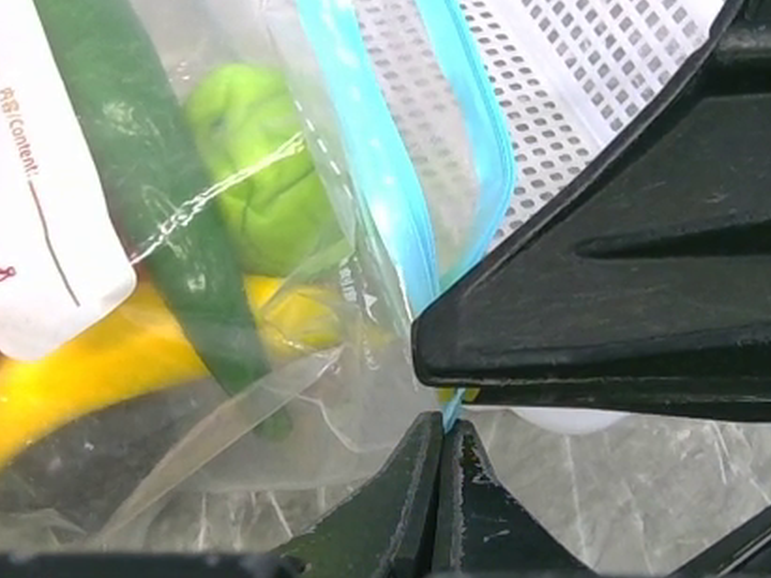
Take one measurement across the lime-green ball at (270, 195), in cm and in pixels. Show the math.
Actual span ≈ 4.7 cm
Opposite edges: (223, 67), (296, 266)
Span in pixels = √((296 − 223)² + (266 − 67)²) = 212 px
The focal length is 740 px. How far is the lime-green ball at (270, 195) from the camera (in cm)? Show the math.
Depth = focal length × actual span / span in pixels = 740 × 4.7 / 212 = 16.4 cm
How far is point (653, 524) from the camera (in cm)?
38.3
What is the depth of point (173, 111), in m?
0.157
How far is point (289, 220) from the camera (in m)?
0.154
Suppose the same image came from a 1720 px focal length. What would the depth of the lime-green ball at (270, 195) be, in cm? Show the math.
Depth = focal length × actual span / span in pixels = 1720 × 4.7 / 212 = 38.1 cm
